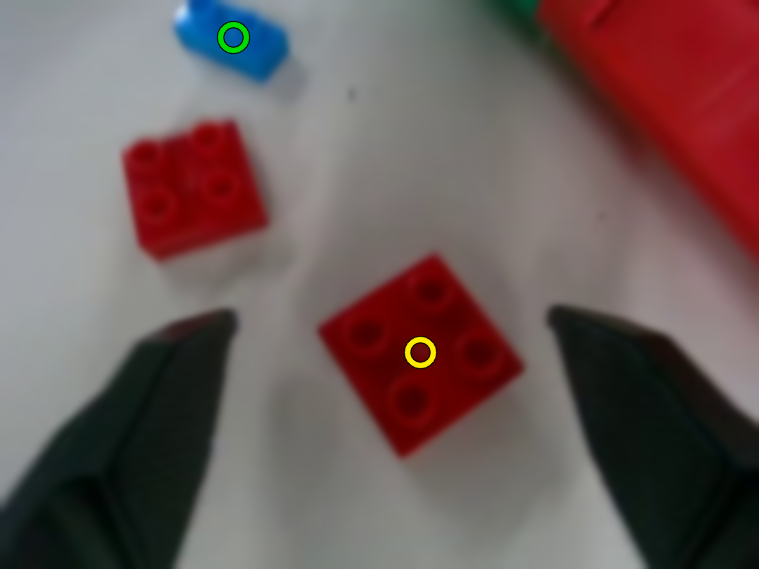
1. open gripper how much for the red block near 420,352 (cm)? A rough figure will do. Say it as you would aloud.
Three centimetres.
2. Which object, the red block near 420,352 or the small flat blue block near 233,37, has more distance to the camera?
The small flat blue block.
